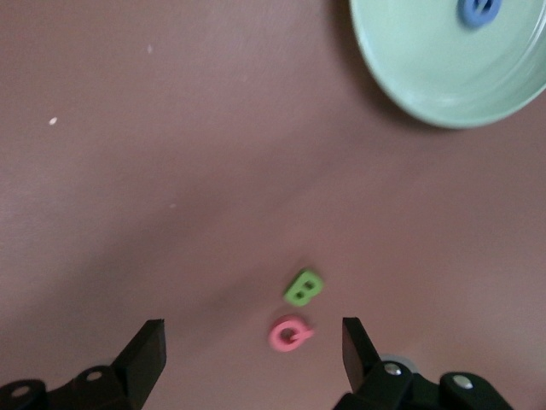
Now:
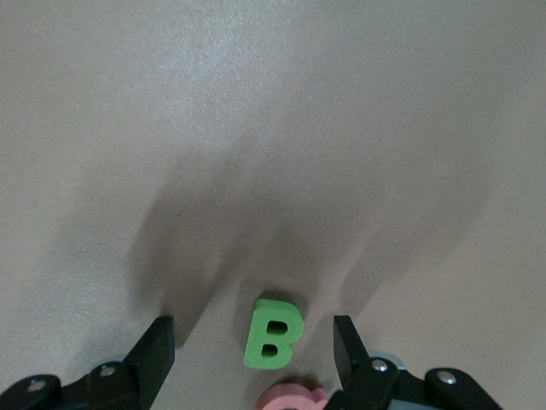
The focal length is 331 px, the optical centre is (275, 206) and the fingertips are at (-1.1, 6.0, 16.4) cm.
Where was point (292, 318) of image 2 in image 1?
[318, 283]
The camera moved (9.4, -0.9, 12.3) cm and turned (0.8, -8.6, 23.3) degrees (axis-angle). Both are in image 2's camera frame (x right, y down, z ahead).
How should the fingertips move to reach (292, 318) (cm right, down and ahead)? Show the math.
Match in image 1: (318, 283)
Lens distortion: small
With the camera's turn undone = (318, 283) rotated by (-0.8, 8.6, -23.3) degrees = (398, 256)
Parallax in x = 398 − 292 = 106 px
Pixels from centre = 398 − 275 = 123 px
Depth = (focal length × move right − pixels from centre × move ahead) ÷ parallax = (331 × 9.4 − 123 × 12.3) ÷ 106 = (3111.4 − 1512.9) ÷ 106 = 1598.5 ÷ 106 = 15.1 cm
Right of the camera = (x − centre x) × depth ÷ focal length = (292 − 275) × 15.1 ÷ 331 = 0.8 cm
Down from the camera = (y − centre y) × depth ÷ focal length = (318 − 206) × 15.1 ÷ 331 = 5.1 cm
Offset = (right, down, depth) − fingertips = (0.8, 5.1, 15.1) − (-1.1, 6.0, 16.4) = (1.9, -0.9, -1.3) cm
Is that point where the fingertips would close? yes
